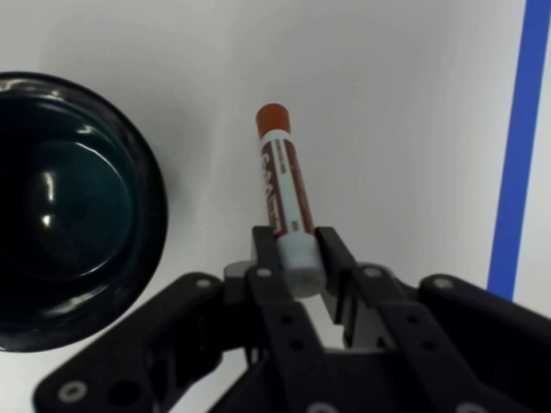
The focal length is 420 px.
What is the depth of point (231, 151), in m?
0.263
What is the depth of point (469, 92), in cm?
30.1
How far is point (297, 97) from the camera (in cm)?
27.2
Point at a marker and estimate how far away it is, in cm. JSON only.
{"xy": [284, 183], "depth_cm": 18.0}
